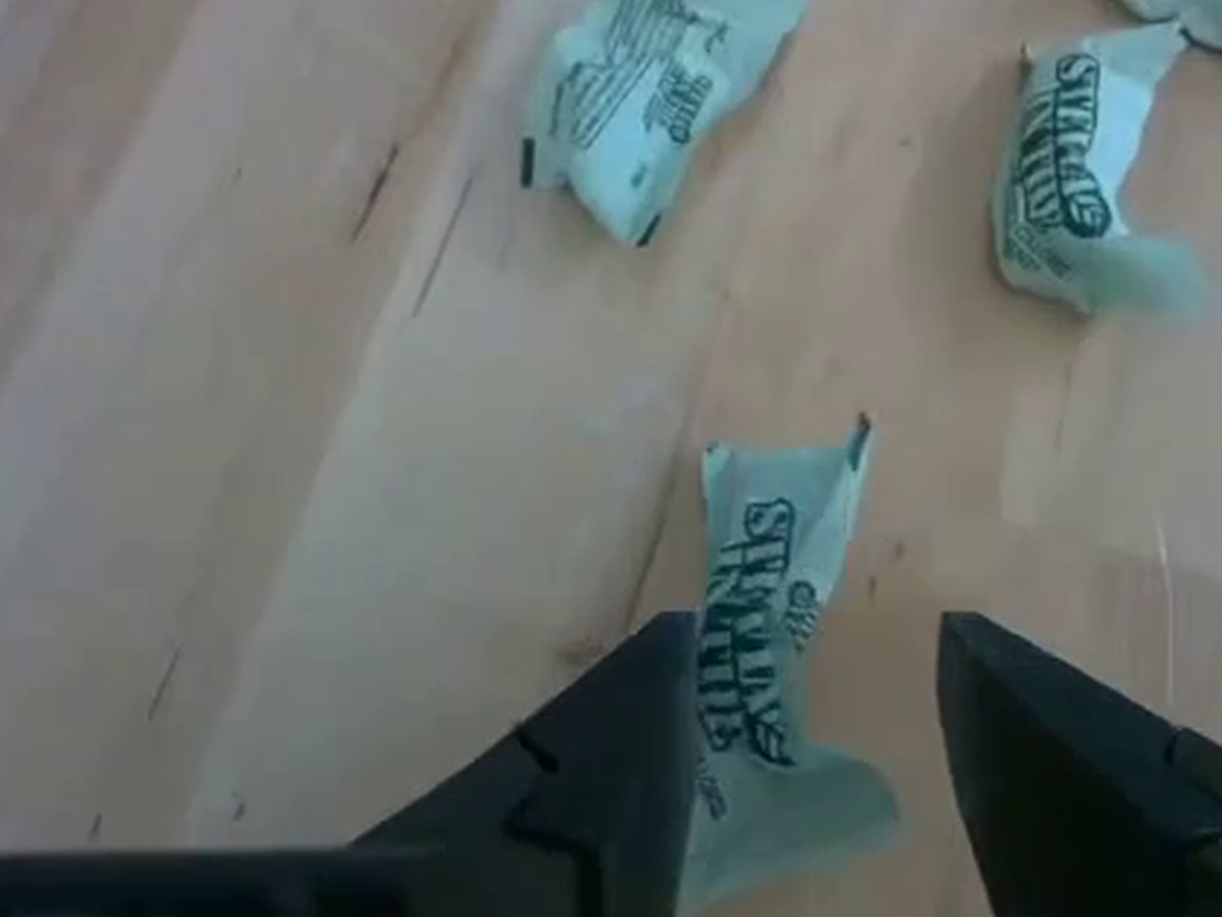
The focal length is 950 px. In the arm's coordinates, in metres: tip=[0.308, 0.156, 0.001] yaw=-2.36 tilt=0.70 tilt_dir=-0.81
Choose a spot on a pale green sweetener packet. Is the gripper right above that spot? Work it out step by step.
Pale green sweetener packet: pixel (795, 807)
Spot straight below the gripper: (827, 676)
Offset right in the image ≈ -0.003 m
Offset up in the image ≈ -0.016 m
Image right, in the arm's axes = (cos(yaw), sin(yaw)) = (cos(-2.36), sin(-2.36)) = (-0.710, -0.704)
Image up, in the arm's axes = (-sin(yaw), cos(yaw)) = (0.704, -0.710)
Move = offset right × image right + offset up × image up = -0.003 × (-0.710, -0.704) + (-0.016) × (0.704, -0.710) = (-0.009, 0.013) m
Goal = tip + move = (0.308, 0.156) + (-0.009, 0.013) = (0.299, 0.169) m
Distance to move = √((-0.009)² + 0.013²) = 0.016 m
Lined up (within 0.02 m)? 0.016 < 0.02, so yes
